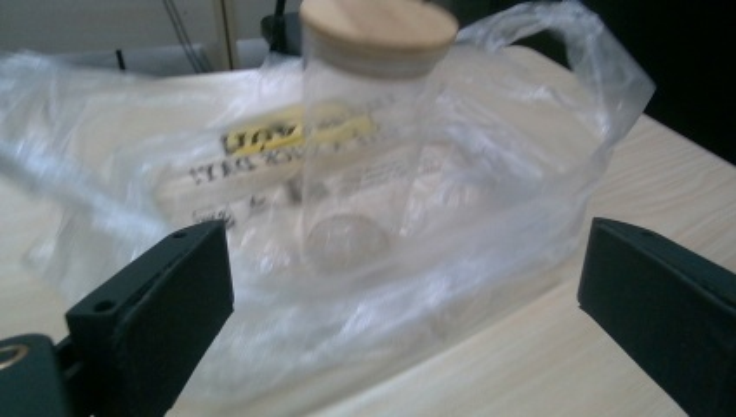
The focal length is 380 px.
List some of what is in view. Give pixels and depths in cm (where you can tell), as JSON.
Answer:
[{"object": "glass jar", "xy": [361, 174]}, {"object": "bag", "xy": [485, 226], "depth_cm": 29.4}, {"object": "round wooden lid", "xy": [377, 33], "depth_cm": 14.6}]

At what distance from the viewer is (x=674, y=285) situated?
6.8cm

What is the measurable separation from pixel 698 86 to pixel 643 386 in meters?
0.884

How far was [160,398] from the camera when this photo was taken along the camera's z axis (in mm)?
66

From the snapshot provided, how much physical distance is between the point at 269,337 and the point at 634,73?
0.288 m

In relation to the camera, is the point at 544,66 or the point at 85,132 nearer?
the point at 85,132

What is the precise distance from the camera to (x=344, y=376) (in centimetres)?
20.9

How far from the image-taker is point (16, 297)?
0.716ft

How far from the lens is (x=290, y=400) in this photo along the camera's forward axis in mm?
197

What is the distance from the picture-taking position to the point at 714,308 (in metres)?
0.061

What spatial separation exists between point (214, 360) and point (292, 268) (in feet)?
0.232

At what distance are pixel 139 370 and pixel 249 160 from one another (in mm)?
261

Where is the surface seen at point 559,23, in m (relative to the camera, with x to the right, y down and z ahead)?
(0.139, -0.134, 0.271)

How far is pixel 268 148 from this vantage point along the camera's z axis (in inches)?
11.98

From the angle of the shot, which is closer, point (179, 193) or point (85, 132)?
point (179, 193)

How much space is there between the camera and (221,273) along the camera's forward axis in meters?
0.088

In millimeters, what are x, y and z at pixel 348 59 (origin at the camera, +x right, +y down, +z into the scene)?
(-8, -60, 151)
